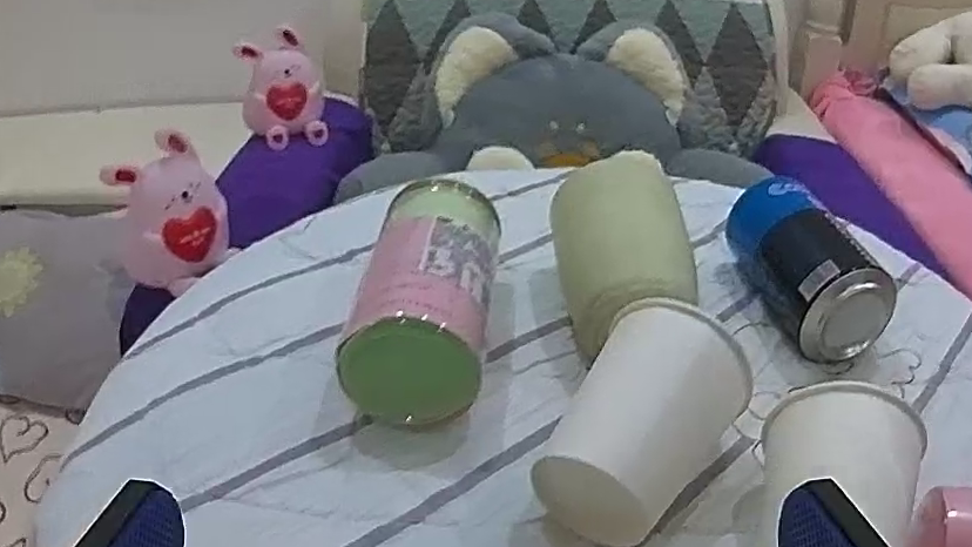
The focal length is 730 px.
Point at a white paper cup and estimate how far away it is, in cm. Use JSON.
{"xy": [670, 377], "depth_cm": 27.6}
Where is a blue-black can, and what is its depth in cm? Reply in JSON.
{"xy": [821, 286], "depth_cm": 34.8}
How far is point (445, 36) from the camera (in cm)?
107.2
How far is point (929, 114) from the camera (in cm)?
102.1
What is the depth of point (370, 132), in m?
1.098
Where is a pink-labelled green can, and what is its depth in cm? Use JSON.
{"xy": [410, 356], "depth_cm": 30.9}
